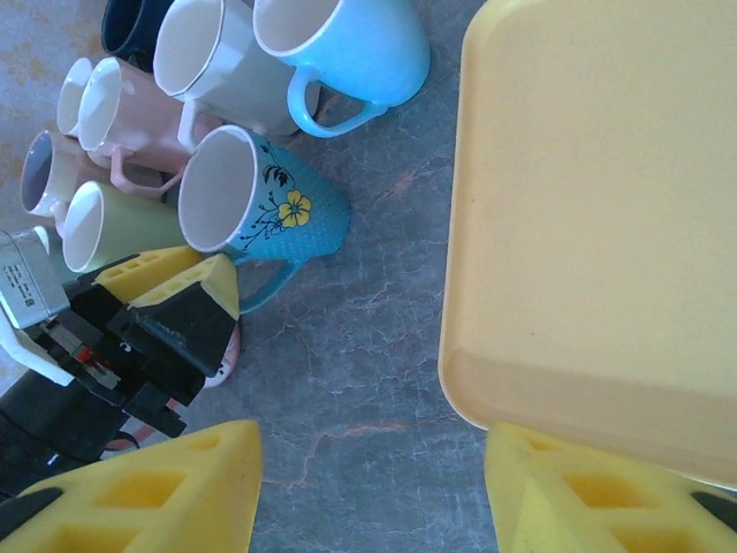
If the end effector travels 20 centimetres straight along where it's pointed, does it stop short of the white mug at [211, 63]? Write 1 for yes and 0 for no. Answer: 1
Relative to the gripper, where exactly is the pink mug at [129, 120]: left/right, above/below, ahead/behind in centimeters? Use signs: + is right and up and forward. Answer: [-20.5, 2.4, 32.4]
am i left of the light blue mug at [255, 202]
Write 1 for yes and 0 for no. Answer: 0
